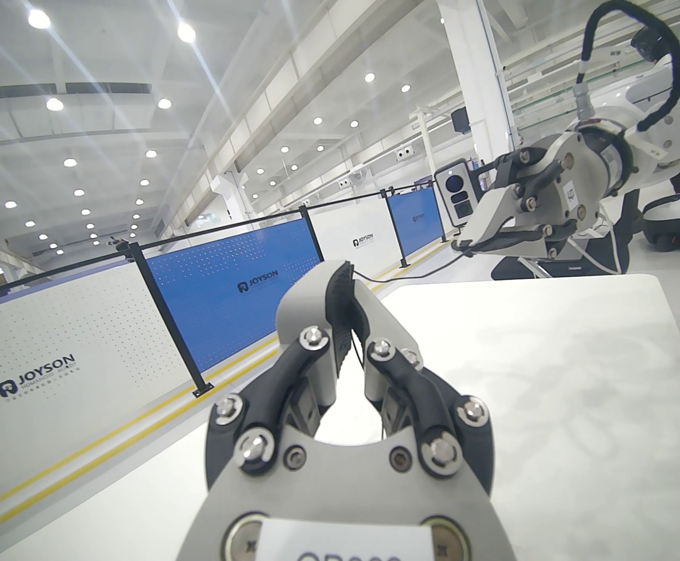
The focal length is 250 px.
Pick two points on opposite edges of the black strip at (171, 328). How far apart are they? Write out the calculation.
Physical size ≈ 114.0 cm
Endpoints: (129, 247), (204, 392)
Apparent size = sqrt((204 - 129)^2 + (392 - 247)^2) = 163 px
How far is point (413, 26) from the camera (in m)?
4.23
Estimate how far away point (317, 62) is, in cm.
419.9
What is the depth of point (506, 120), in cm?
388.6
